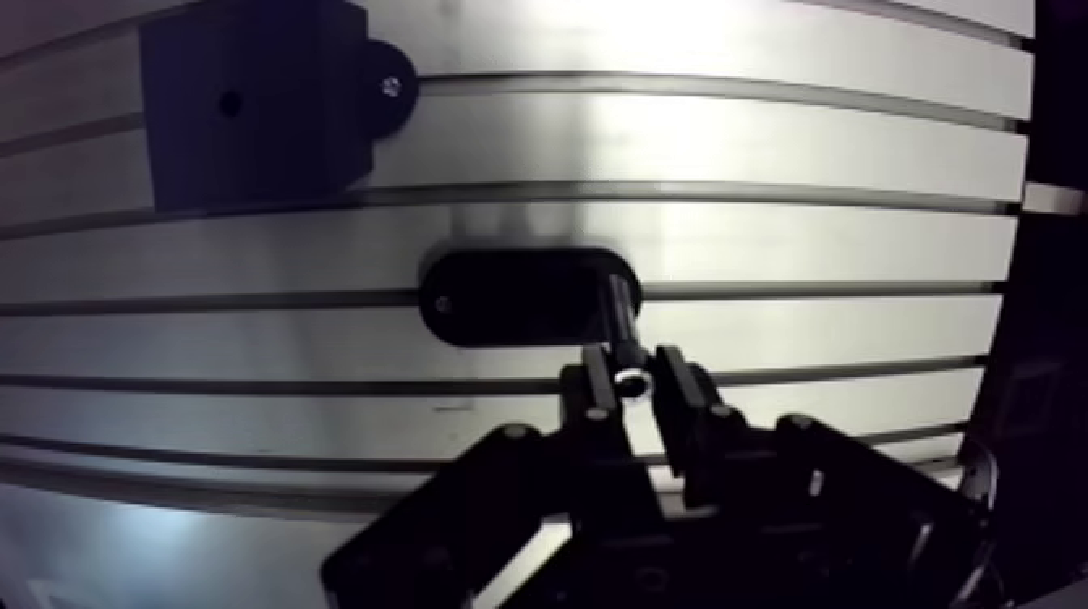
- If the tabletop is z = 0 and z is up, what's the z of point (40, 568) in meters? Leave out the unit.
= 0.017
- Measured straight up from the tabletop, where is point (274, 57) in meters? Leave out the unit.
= 0.070
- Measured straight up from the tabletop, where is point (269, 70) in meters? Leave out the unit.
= 0.070
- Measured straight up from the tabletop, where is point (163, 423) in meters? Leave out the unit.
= 0.000
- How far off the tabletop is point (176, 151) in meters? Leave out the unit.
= 0.071
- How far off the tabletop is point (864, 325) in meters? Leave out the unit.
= 0.000
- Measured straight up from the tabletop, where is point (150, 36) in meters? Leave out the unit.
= 0.070
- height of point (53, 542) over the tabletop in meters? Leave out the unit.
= 0.016
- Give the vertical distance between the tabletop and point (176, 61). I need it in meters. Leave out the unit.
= 0.070
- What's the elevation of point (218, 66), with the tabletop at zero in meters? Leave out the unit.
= 0.070
